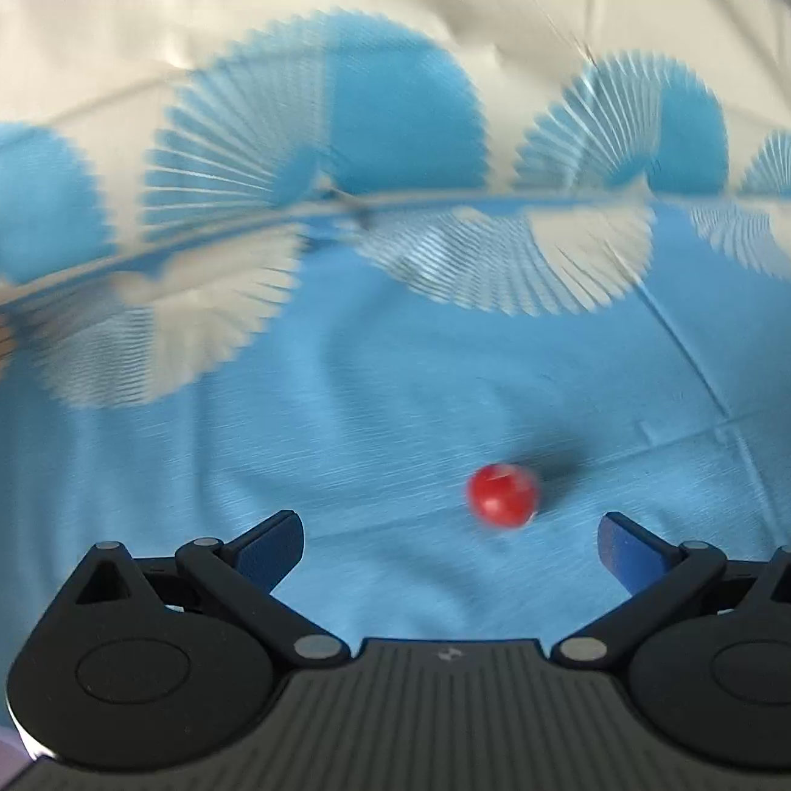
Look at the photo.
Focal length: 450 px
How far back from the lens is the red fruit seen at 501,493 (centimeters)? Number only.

19.8

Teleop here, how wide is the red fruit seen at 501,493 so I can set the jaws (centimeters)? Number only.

3.3

